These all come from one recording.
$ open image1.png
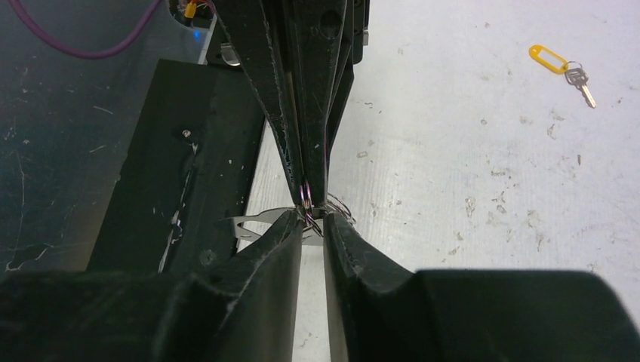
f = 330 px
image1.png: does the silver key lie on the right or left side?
Right
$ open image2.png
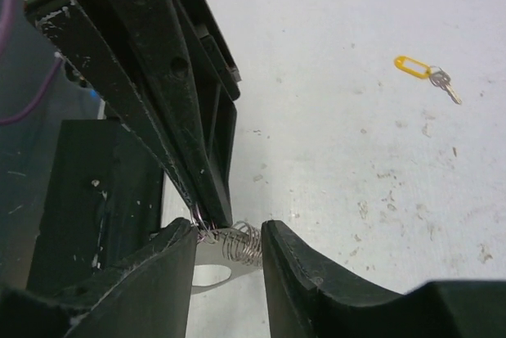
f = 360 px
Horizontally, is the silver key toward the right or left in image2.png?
Right
